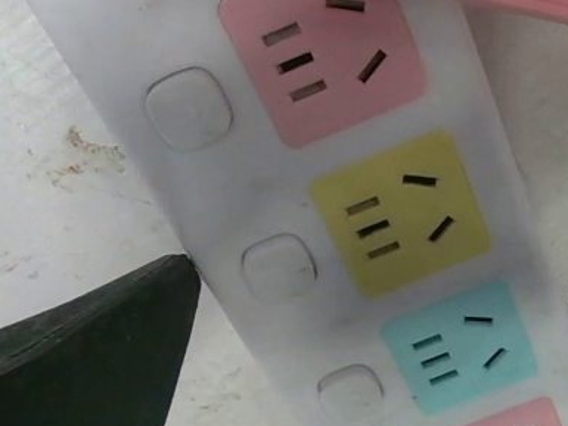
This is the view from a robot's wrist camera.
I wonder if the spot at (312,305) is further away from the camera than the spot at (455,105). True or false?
true

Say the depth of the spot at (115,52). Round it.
0.13m

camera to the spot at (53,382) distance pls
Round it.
0.10m

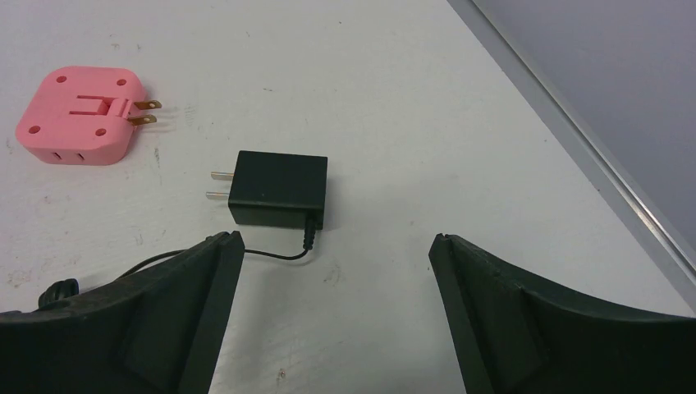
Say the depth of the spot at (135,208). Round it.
0.20m

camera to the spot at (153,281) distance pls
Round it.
0.09m

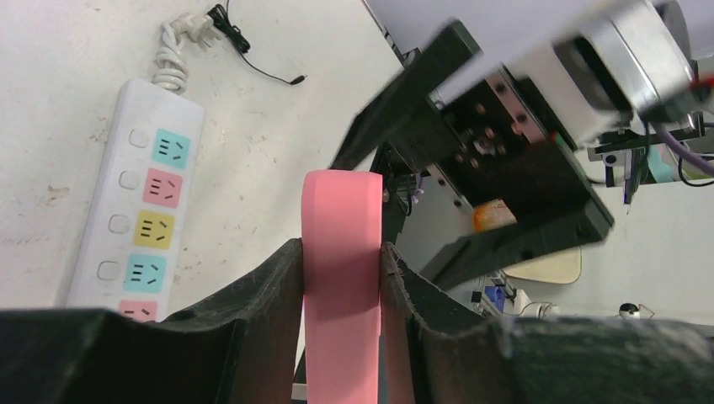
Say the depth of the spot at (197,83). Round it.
0.43m

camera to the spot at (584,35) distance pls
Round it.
0.16m

